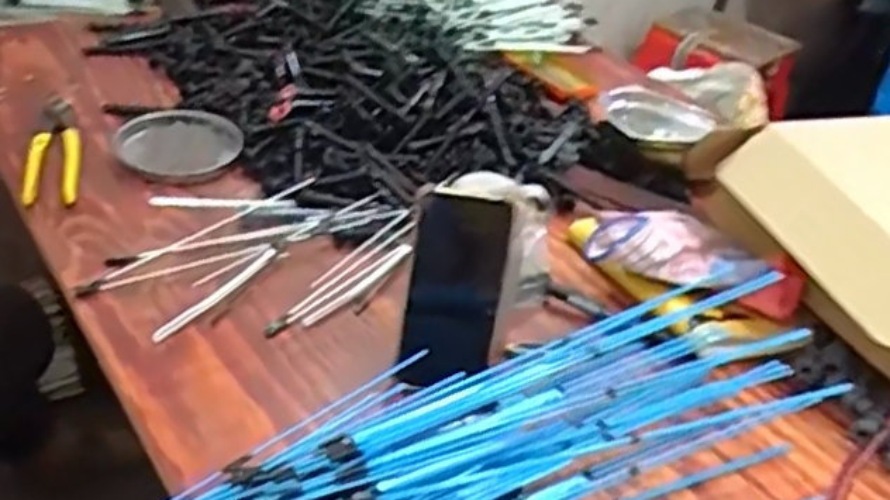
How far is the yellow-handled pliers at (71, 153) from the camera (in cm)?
92.5
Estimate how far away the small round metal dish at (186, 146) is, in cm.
96.4
